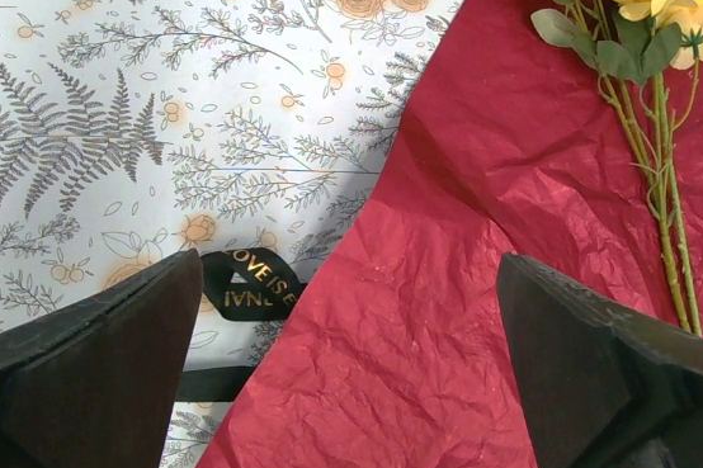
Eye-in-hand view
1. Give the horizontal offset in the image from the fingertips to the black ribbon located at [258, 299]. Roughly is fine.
6 cm left
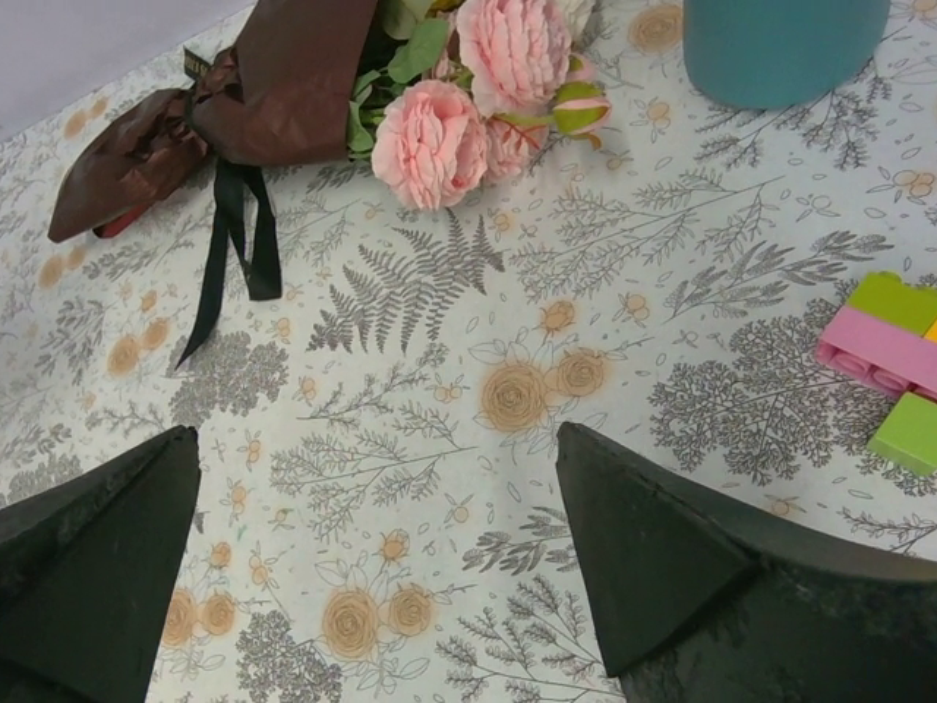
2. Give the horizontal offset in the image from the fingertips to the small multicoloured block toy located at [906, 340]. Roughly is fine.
23 cm right
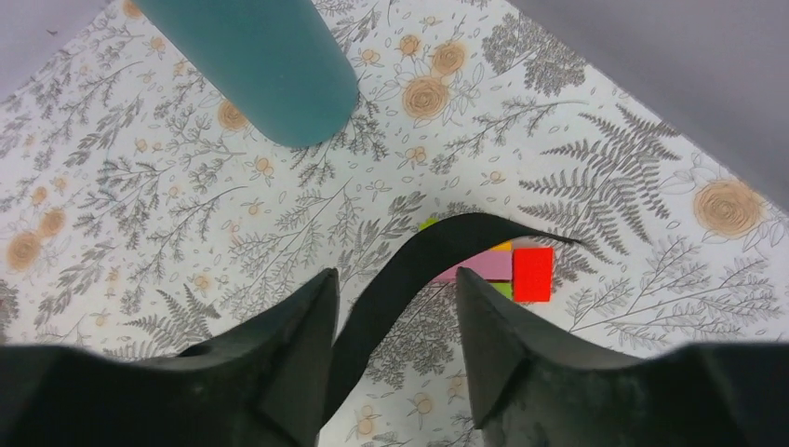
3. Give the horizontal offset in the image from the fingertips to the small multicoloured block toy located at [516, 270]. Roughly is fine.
8 cm right
